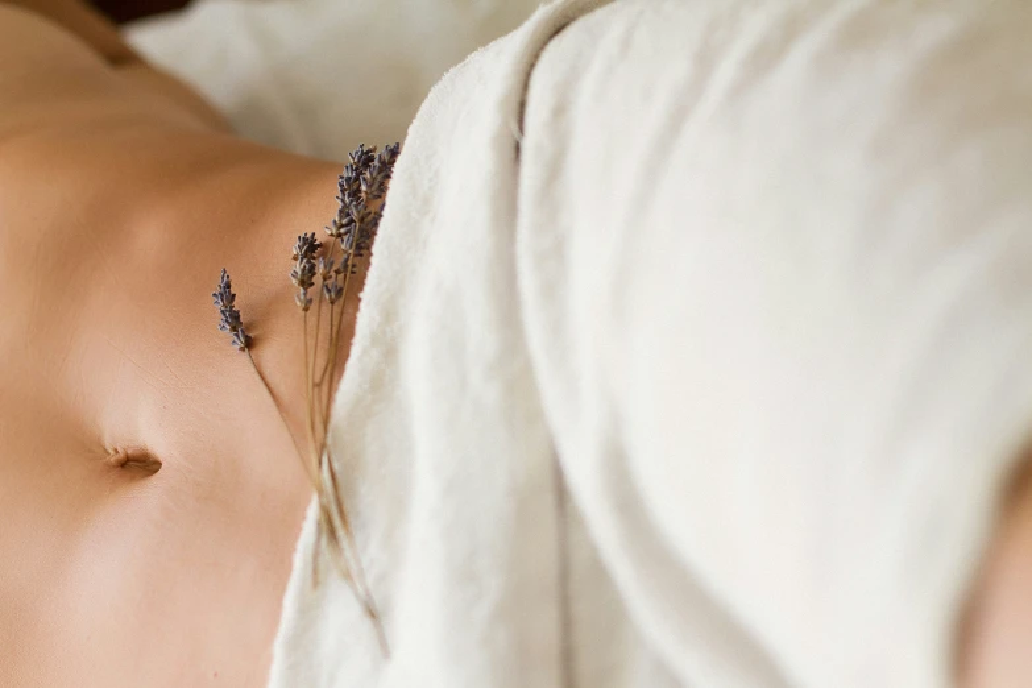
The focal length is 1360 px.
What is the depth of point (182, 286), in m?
0.586
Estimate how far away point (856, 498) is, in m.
0.383
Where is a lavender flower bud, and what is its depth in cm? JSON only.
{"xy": [229, 313], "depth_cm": 53.6}
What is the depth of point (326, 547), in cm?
49.1
